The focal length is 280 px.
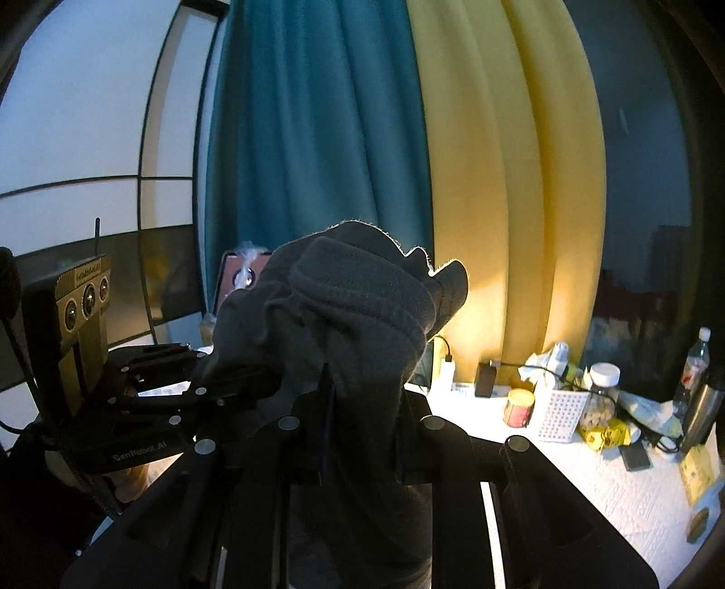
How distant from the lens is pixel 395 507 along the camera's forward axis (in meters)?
0.08

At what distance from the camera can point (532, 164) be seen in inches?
14.62

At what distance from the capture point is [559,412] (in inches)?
13.73

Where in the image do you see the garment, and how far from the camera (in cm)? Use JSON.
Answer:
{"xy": [345, 317], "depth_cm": 9.7}

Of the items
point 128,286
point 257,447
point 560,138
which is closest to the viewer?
point 257,447

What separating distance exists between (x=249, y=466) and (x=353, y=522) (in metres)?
0.06

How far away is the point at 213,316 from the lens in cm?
54.4

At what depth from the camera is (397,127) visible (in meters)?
0.44

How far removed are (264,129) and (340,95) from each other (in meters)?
0.27

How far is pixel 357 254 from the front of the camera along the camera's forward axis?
10.2 centimetres

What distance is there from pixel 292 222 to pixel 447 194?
37.0 centimetres

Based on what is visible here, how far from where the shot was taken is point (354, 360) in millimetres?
94

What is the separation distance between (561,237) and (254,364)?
473 millimetres

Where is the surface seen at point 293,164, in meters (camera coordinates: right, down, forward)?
(-0.152, -0.290, 0.566)

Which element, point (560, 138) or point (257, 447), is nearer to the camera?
point (257, 447)

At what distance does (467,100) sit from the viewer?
357mm

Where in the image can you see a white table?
(589, 471)

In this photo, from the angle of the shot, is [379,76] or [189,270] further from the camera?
[189,270]

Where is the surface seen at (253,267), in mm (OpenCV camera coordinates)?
(-244, -60, 598)
